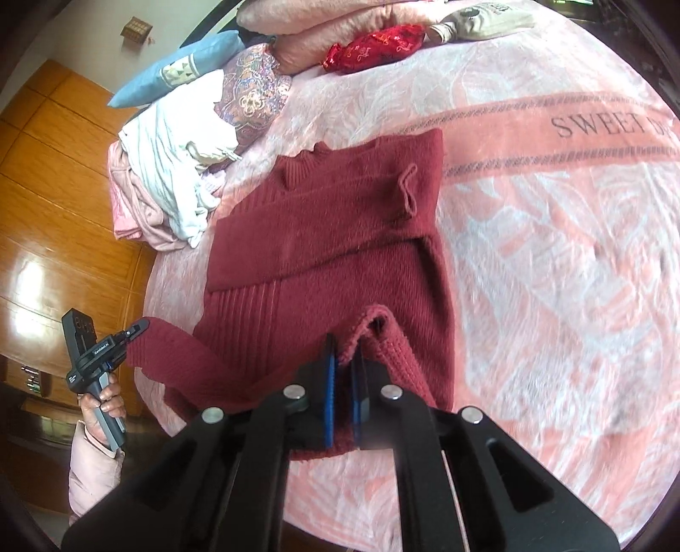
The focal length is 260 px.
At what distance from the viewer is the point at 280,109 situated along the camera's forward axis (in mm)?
635

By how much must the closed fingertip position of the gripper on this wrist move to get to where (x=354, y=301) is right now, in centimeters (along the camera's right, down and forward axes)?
(1.5, -0.9, 16.8)

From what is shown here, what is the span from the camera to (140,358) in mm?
276

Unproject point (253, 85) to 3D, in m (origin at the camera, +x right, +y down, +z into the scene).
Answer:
(-0.209, -0.457, 0.468)

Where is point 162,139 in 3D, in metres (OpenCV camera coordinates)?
(-0.458, -0.353, 0.478)

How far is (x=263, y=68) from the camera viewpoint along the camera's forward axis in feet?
1.721

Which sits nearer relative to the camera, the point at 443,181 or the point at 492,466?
the point at 492,466

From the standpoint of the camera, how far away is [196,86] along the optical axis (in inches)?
18.35

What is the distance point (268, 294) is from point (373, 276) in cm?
17.8

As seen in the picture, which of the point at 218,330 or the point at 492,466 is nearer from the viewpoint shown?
the point at 492,466

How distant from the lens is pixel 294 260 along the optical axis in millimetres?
375

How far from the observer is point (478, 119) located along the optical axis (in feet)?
0.913

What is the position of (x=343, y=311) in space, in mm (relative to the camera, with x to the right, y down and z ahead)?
(3, 40, 301)

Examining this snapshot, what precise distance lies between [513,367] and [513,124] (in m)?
0.303

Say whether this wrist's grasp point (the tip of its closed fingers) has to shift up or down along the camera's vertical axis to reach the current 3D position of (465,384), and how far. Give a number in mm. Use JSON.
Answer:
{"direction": "down", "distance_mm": 62}

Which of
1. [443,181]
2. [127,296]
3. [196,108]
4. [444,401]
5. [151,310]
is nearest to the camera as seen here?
[444,401]

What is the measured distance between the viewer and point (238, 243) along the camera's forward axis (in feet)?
1.561

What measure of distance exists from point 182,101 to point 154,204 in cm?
32.0

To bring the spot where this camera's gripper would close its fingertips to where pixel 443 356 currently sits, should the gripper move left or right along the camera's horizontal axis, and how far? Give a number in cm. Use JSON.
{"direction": "right", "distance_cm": 9.3}

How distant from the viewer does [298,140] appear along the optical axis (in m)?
0.515

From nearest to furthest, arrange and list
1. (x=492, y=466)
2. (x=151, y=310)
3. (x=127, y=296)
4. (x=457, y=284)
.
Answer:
(x=492, y=466) < (x=457, y=284) < (x=151, y=310) < (x=127, y=296)

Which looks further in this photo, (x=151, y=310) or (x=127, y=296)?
(x=127, y=296)

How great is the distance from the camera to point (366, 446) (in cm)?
6.8

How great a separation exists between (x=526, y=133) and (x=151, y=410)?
3.572ft

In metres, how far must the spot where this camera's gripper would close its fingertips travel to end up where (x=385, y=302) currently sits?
0.152

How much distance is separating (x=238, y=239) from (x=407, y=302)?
0.363m

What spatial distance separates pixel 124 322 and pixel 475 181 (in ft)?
6.953
